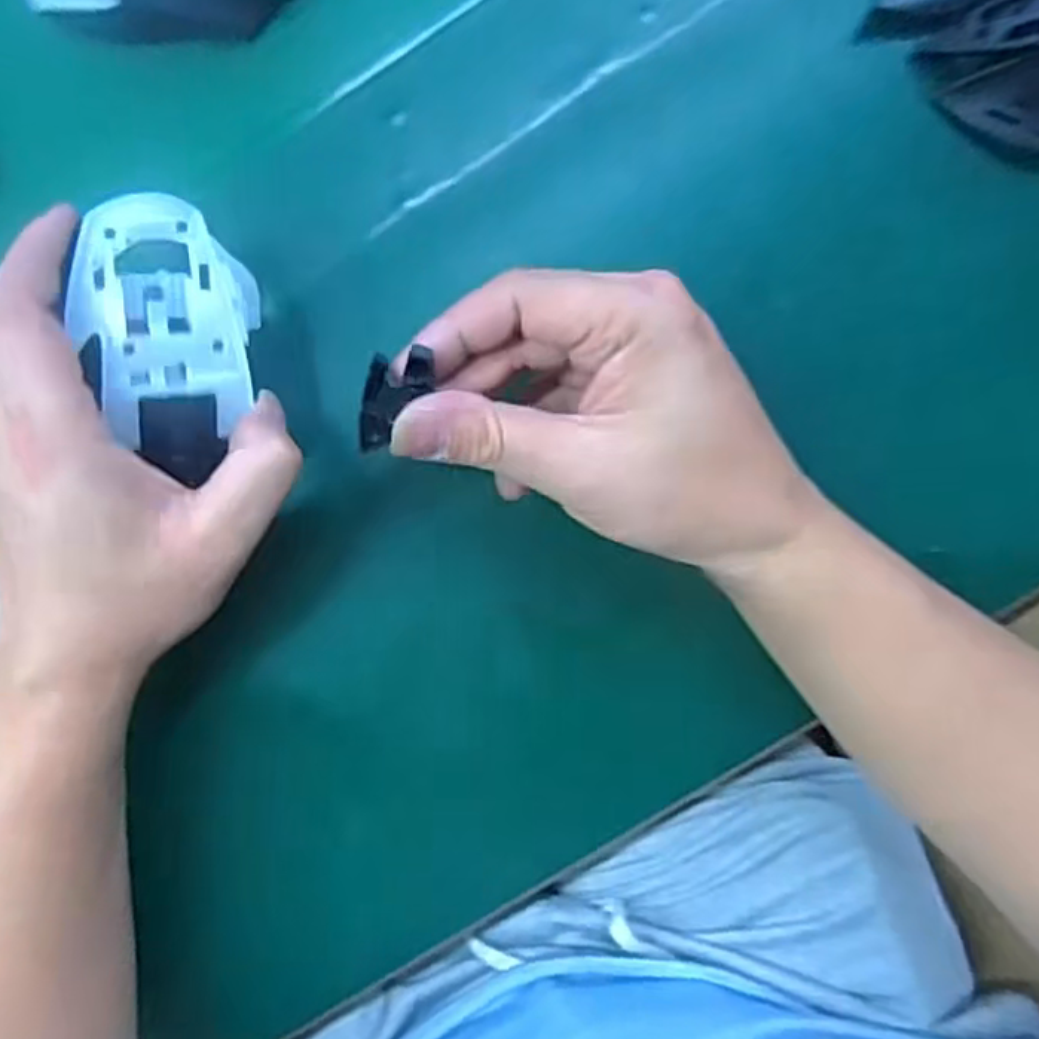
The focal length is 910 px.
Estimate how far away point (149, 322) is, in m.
0.291
